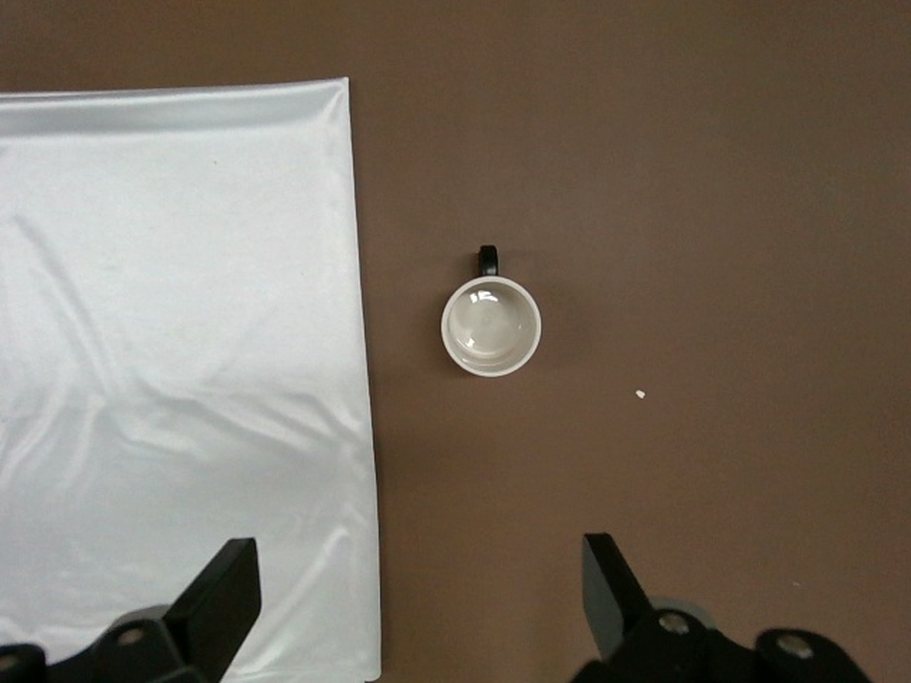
How far is the mug located at column 491, row 325 laterally from where the fingertips are (cm)?
5.0 centimetres right
How much farther forward along the gripper's pointing direction is the mug located at column 491, row 325 than the fingertips (cm)?
44.0 centimetres
